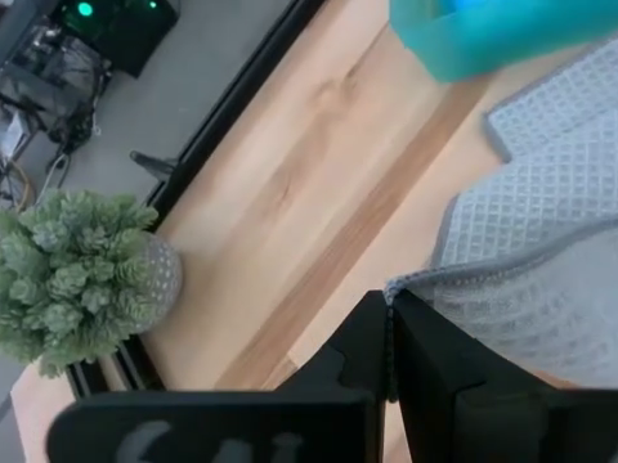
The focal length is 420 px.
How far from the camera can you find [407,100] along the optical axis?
0.33m

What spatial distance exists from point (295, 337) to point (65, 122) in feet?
10.23

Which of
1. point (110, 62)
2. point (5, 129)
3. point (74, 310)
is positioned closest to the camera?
point (74, 310)

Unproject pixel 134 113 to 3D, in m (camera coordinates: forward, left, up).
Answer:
(2.508, 1.001, 0.682)

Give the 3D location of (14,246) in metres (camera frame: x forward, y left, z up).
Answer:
(0.312, 0.207, -0.011)

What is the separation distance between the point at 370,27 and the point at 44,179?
9.804 feet

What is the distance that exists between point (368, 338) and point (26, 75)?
3242 mm

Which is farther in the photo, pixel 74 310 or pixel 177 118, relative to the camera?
pixel 177 118

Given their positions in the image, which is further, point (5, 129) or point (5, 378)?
point (5, 129)

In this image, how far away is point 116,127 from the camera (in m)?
2.57

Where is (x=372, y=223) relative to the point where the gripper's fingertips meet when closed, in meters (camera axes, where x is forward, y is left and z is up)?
(0.207, -0.029, 0.026)

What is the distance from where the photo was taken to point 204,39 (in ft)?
7.75

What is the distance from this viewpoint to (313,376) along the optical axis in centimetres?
6.2

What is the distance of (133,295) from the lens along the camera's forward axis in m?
0.33

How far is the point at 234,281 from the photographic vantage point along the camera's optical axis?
0.37 m

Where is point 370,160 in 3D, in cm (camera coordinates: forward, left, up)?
(33.5, -5.0, 5.8)

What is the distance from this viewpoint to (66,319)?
0.30 meters

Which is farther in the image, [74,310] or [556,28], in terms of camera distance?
[74,310]

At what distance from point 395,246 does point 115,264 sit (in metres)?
0.21

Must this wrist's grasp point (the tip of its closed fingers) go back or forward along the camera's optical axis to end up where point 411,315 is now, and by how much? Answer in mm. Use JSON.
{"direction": "back", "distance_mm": 22}

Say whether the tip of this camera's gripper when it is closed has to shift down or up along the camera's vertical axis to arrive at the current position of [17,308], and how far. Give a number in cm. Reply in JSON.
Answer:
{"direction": "down", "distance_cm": 3.5}

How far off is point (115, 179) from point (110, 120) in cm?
49.6

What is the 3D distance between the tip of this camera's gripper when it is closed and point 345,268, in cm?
20.7

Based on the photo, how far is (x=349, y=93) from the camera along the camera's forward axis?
1.225ft

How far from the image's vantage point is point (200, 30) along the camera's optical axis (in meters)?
2.42

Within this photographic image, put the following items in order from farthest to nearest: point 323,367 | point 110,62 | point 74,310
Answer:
point 110,62 > point 74,310 > point 323,367

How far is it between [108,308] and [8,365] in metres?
2.57
